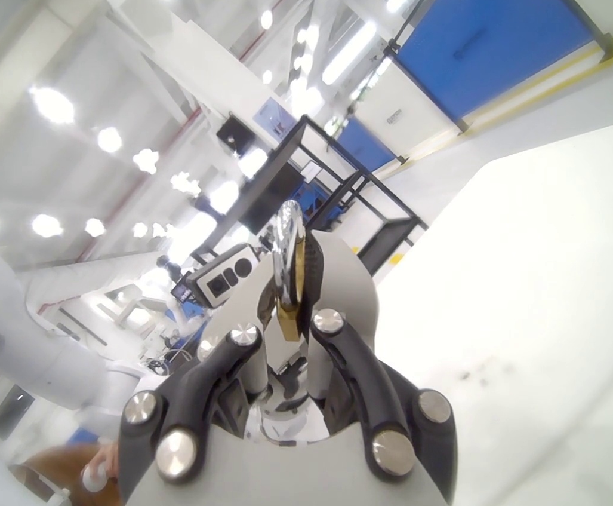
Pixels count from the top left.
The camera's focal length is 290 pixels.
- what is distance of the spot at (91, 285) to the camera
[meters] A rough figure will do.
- Approx. 4.5 meters.
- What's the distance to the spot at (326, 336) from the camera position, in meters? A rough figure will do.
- Approx. 0.1 meters.
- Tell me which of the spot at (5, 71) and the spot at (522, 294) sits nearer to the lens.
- The spot at (522, 294).
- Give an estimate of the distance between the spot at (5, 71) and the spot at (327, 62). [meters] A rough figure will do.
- Approx. 4.4 meters.
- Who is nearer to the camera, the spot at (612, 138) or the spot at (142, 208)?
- The spot at (612, 138).
